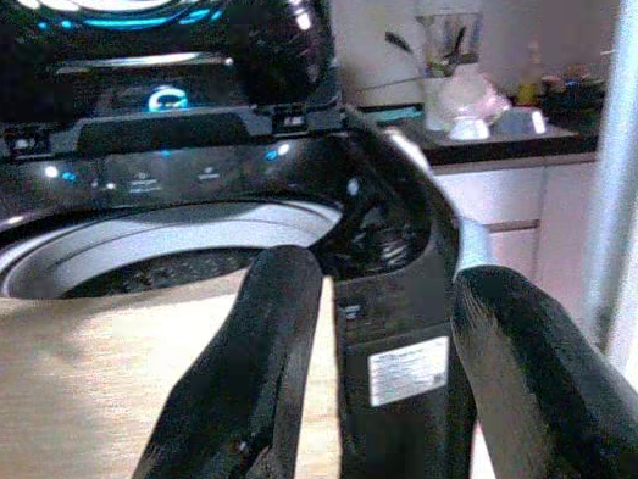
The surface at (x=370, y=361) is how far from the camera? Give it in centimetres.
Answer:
About 36.2 centimetres
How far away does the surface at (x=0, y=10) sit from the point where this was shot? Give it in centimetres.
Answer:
About 55.9 centimetres
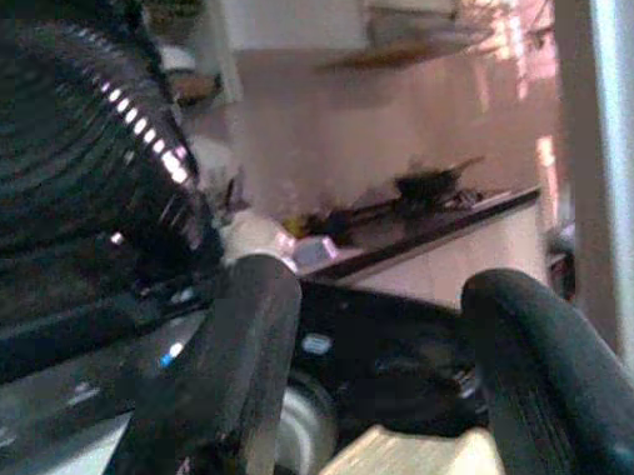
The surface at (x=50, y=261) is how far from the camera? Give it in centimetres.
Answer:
About 51.2 centimetres
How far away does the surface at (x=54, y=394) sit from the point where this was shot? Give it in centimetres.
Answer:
About 51.0 centimetres
